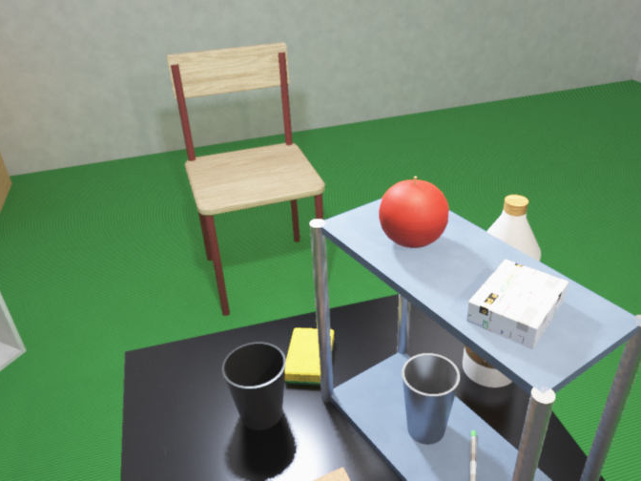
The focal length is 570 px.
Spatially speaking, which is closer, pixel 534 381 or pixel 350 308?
pixel 534 381

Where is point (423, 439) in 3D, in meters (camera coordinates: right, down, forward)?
(0.142, 0.276, 0.787)

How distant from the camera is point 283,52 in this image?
2101 mm

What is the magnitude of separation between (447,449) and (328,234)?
0.350 meters

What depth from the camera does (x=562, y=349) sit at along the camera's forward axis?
0.512 m

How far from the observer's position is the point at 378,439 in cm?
80.5

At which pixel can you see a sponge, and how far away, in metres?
(304, 358), 0.928 metres

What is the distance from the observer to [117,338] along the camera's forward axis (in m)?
2.073

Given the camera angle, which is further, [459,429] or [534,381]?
[459,429]

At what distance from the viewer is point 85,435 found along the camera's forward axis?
172.5cm

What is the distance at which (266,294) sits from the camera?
7.346ft

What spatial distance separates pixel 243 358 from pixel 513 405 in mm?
413

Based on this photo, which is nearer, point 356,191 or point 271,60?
point 271,60

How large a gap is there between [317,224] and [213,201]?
4.155 feet

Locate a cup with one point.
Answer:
[254, 372]

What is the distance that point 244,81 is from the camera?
6.938 feet

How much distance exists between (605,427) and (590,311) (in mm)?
154

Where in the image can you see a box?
[517,303]

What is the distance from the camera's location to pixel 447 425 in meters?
0.818

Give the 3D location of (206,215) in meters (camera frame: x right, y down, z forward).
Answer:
(-0.373, -0.083, 1.908)
